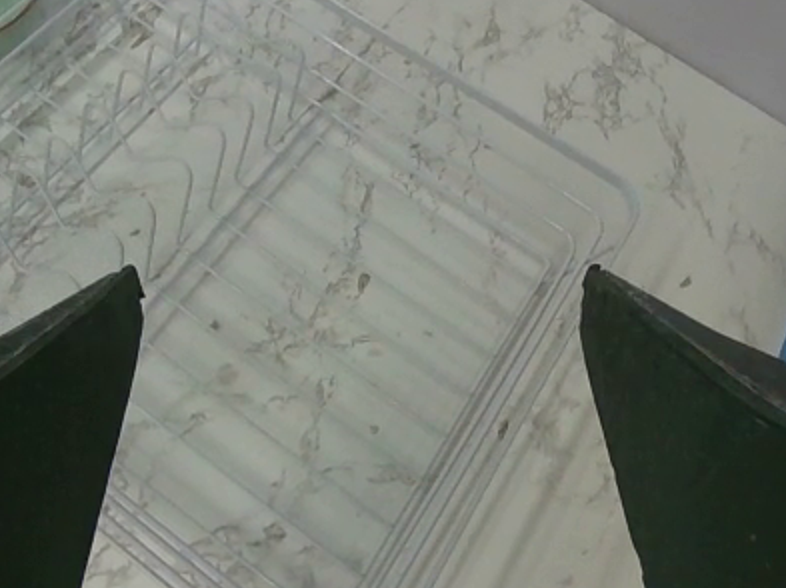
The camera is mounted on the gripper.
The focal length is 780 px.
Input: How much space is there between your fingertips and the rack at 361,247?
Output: The Euclidean distance from the gripper fingertips to the rack at 361,247 is 38.4 centimetres.
